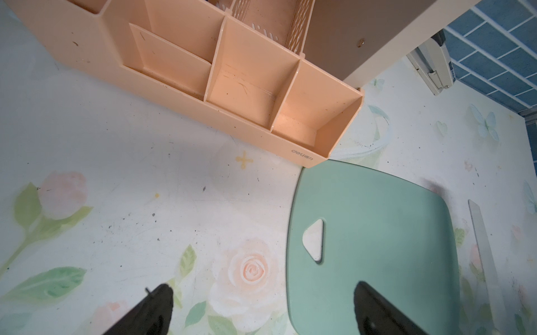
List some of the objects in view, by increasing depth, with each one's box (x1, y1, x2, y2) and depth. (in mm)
peach desk organizer: [6, 0, 364, 167], 224 mm
green mat: [287, 160, 459, 335], 319 mm

